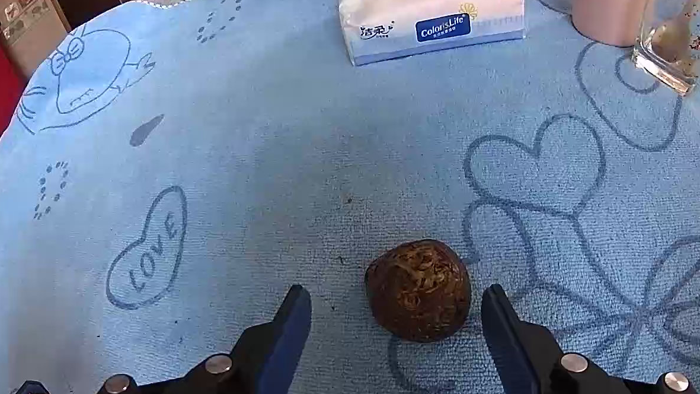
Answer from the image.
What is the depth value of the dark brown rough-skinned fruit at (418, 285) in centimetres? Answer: ~12.4 cm
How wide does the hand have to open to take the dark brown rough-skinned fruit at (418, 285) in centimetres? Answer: ~3.7 cm
